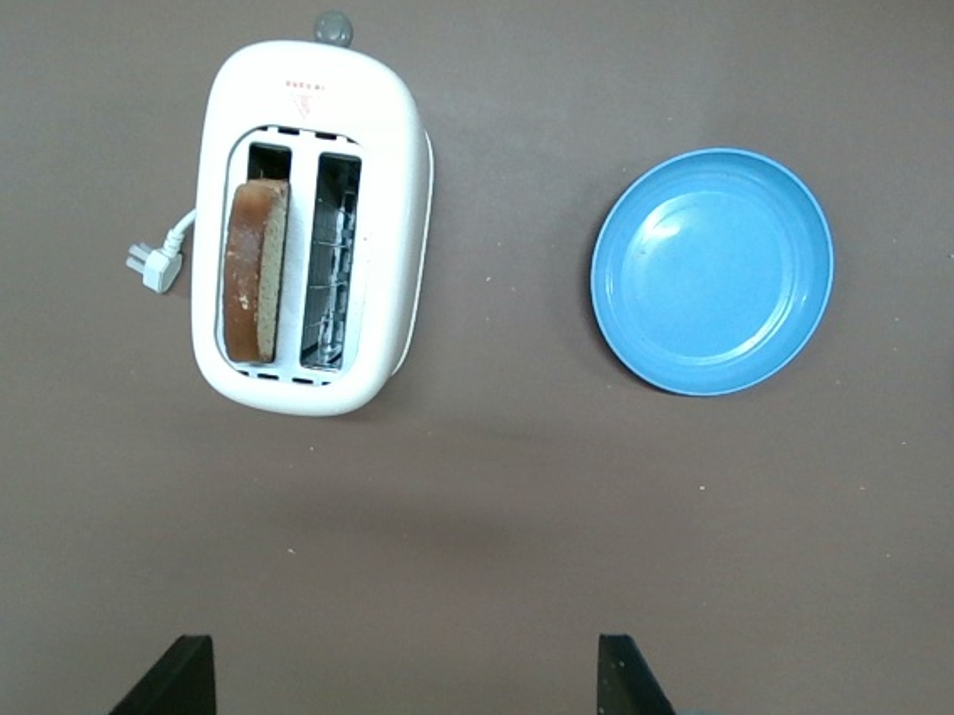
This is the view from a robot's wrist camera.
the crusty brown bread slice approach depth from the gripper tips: 18.7cm
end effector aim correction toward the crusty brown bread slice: Left: 9.2cm / up: 13.8cm
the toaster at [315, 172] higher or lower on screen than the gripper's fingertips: Higher
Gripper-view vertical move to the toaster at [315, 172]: Up
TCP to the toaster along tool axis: 23.9cm
